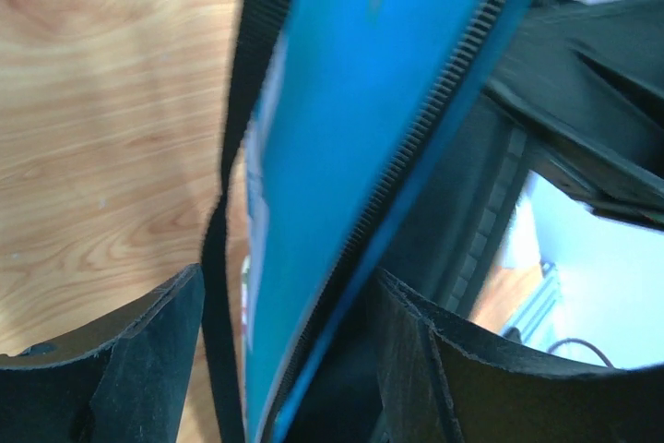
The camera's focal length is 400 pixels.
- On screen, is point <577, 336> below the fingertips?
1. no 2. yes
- 2
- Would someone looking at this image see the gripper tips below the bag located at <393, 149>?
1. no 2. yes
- 2
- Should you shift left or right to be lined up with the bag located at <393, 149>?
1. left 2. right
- 2
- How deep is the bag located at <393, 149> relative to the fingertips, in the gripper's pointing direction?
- 0.008 m
